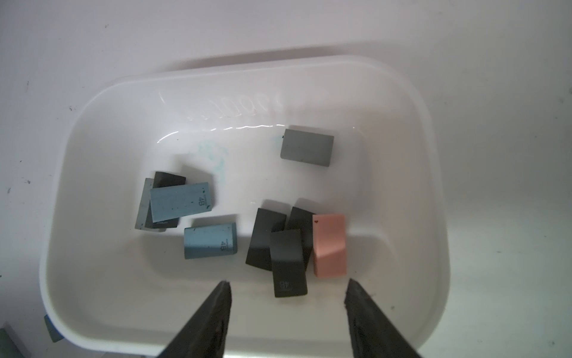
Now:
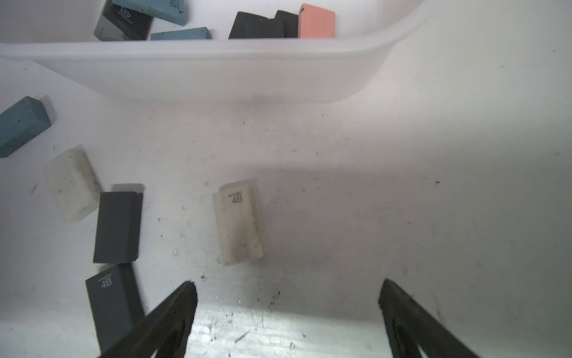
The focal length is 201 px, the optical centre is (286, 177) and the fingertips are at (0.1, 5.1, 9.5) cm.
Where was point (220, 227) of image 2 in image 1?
out of view
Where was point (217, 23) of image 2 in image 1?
[239, 204]
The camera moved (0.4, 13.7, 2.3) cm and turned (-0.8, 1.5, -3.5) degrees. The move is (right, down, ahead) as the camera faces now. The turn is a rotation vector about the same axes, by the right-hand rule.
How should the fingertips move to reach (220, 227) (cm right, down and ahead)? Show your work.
Match in image 1: out of view, so can't triangulate
Depth ≈ 13.0 cm
Right of the camera ≈ -4.3 cm
Down from the camera ≈ 3.0 cm
Offset = (right, down, depth) - fingertips = (-4.3, 3.0, 13.0) - (0.1, 5.1, 9.5) = (-4.4, -2.1, 3.5) cm
If I closed now, would that point be between the fingertips? no
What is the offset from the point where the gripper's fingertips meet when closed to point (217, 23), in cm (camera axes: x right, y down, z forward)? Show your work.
Match in image 1: (239, 204)
Lens distortion: small
Without the rotation = (239, 204) rotated by (0.8, -1.5, 3.5) degrees = (232, 198)
Shift in y = 198 - 23 = 175 px
Pixels from centre = 198 - 177 = 21 px
Depth = (focal length × move down - pixels from centre × move ahead) / shift = (201 × 13.7 - 21 × 2.3) / 175 = (2753.7 - 48.3) / 175 = 2705.4 / 175 = 15.5 cm
Right of the camera ≈ -5.3 cm
Down from the camera ≈ -11.1 cm
Offset = (right, down, depth) - fingertips = (-5.3, -11.1, 15.5) - (0.1, 5.1, 9.5) = (-5.4, -16.2, 6.0) cm
If I closed now, would that point be between the fingertips? no
